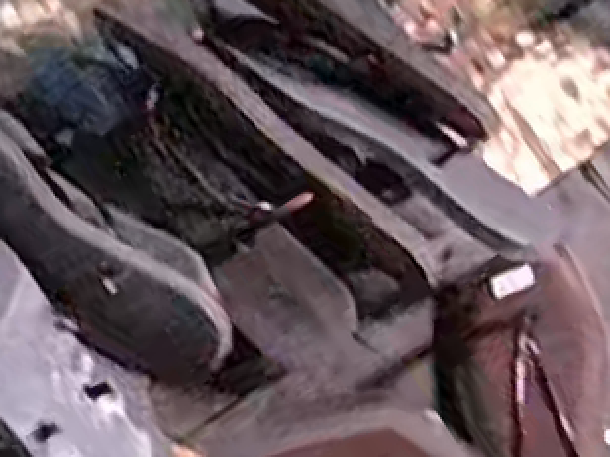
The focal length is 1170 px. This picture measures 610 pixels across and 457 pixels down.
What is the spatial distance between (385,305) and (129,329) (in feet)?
0.514

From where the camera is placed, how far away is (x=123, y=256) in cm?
60.0

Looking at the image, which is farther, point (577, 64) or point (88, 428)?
point (577, 64)

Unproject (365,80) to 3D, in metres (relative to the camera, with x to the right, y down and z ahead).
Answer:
(0.035, -0.085, 0.672)

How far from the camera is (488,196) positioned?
2.164 feet

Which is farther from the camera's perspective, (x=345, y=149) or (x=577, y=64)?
(x=577, y=64)

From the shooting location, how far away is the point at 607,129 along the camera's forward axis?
0.759 metres

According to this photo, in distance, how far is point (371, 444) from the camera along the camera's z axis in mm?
244

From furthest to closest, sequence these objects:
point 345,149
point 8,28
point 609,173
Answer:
point 8,28 > point 609,173 > point 345,149

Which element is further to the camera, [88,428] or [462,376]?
[462,376]

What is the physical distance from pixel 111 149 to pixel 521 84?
292 mm

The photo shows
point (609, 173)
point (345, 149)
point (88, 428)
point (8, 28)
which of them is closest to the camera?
point (88, 428)

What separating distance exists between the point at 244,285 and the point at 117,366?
9.6cm

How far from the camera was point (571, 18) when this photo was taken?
32.05 inches

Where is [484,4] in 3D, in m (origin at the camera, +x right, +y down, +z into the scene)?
(0.127, -0.159, 0.833)

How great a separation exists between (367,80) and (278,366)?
0.174 meters

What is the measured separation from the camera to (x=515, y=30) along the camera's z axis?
2.675 ft

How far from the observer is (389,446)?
24.3 cm

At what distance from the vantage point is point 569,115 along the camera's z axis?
771 mm

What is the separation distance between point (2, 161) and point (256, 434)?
226 millimetres

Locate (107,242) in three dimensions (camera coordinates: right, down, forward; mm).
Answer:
(-101, 7, 599)

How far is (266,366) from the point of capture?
684 mm

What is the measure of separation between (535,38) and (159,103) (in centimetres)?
28.3
